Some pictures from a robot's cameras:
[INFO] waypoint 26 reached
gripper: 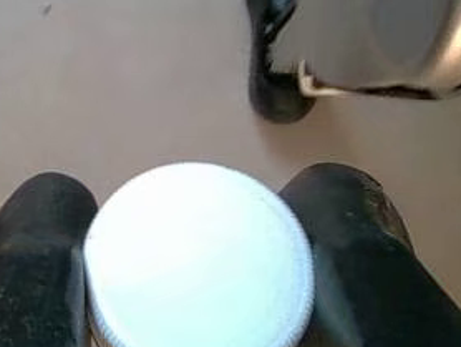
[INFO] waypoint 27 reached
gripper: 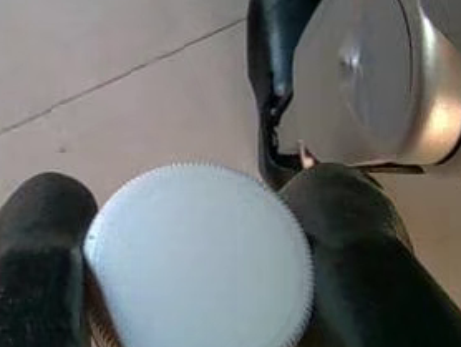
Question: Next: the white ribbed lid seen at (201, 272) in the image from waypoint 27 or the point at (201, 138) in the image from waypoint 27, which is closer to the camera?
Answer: The white ribbed lid seen at (201, 272) in the image from waypoint 27

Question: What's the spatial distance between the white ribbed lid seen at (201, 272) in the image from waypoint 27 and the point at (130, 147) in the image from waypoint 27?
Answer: ~22.6 inches

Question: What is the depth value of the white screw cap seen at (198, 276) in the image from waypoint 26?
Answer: ~3.0 inches

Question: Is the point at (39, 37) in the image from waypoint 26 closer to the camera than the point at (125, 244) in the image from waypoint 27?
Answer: No

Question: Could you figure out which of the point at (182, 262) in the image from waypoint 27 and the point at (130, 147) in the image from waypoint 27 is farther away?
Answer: The point at (130, 147) in the image from waypoint 27

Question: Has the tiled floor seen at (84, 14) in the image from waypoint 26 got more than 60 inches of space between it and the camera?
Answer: No

